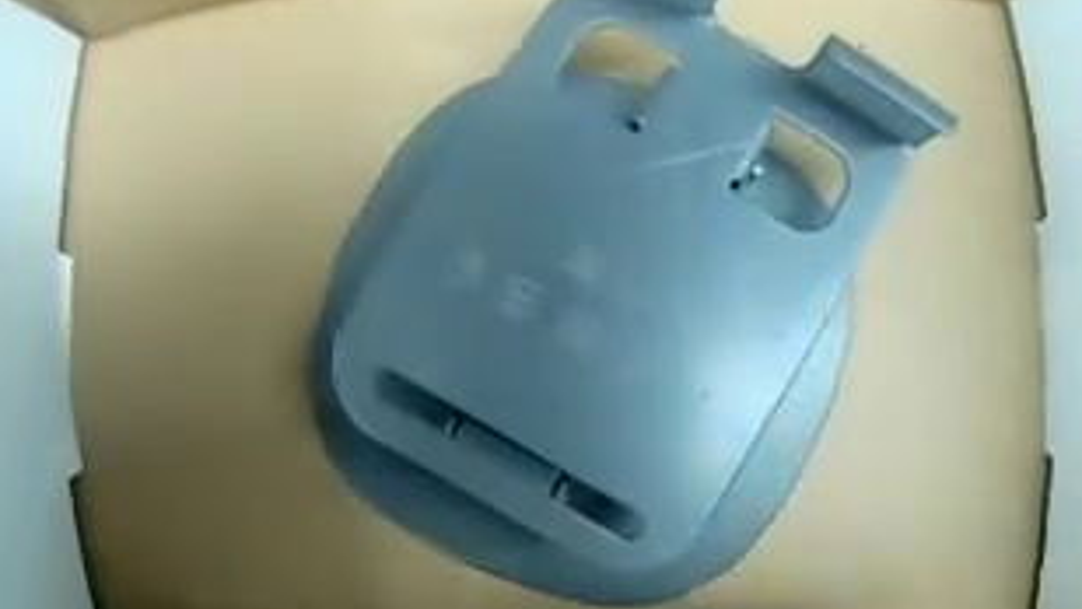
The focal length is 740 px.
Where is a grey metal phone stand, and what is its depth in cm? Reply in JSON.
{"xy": [579, 337], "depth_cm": 10.3}
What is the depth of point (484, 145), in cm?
10.0
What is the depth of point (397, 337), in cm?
10.2
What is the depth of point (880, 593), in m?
0.127
